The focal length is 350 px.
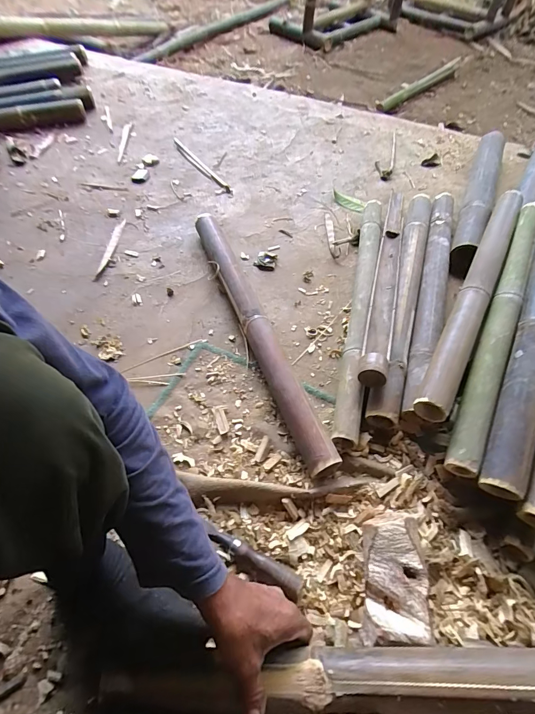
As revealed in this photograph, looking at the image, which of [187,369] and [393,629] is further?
[187,369]

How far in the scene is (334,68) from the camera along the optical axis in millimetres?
1809

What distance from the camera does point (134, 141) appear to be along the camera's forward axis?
3.579ft

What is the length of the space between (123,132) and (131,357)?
0.853 metres

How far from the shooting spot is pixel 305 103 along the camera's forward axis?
1253 mm

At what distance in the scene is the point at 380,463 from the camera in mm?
578

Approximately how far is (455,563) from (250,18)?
2632 millimetres

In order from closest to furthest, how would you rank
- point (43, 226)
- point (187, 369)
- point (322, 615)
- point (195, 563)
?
point (195, 563), point (322, 615), point (187, 369), point (43, 226)

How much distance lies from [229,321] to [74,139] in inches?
33.84

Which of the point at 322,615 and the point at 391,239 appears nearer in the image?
the point at 322,615

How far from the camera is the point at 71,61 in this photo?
1269 millimetres

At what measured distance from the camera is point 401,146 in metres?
1.110

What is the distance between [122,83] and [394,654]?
5.788ft

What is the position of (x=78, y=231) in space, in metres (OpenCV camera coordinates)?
(-0.475, -0.316, 0.876)

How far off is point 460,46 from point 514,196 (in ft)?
5.833

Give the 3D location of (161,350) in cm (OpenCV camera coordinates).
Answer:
(-21.1, -1.2, 69.9)

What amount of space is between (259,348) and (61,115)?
3.574 feet

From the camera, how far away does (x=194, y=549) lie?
356mm

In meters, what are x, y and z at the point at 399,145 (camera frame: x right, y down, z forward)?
(0.423, -0.677, 1.113)

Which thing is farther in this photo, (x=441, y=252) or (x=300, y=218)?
(x=300, y=218)

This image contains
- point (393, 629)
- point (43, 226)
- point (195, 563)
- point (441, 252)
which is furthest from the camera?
point (43, 226)

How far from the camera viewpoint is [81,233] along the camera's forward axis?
0.869 m

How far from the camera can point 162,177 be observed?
1.003m
